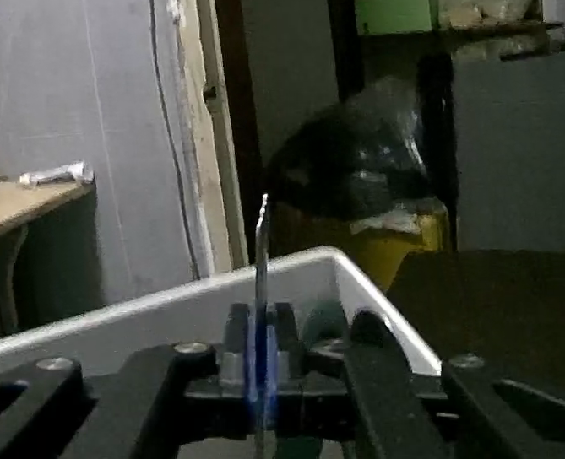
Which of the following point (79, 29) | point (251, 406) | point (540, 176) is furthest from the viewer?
point (540, 176)

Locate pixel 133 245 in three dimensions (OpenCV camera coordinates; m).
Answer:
(-0.261, 0.030, 1.082)

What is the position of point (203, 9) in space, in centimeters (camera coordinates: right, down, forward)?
(-12.0, -33.8, 91.8)

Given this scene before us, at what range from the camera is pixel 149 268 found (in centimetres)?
108.8

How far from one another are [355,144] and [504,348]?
1.437 meters

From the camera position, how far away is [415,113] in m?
1.839

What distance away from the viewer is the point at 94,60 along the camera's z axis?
98.4 centimetres

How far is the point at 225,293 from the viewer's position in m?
0.195

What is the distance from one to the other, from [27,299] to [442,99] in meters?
1.202

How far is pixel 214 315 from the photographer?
193 millimetres

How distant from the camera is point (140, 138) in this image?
100.5 cm

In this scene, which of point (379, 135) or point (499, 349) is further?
point (379, 135)

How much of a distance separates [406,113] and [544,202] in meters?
0.760

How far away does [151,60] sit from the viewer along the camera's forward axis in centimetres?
95.1

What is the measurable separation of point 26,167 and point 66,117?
0.153 meters

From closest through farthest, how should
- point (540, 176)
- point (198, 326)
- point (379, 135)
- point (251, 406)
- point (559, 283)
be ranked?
point (251, 406), point (198, 326), point (559, 283), point (540, 176), point (379, 135)

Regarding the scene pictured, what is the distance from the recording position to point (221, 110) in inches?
38.55

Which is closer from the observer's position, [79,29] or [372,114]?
[79,29]

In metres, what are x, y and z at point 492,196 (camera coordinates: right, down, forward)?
(0.419, -0.061, 1.200)

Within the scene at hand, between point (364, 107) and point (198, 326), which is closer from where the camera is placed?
point (198, 326)

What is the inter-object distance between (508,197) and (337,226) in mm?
700

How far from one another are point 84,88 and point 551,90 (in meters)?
0.853

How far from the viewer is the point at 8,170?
1137 mm
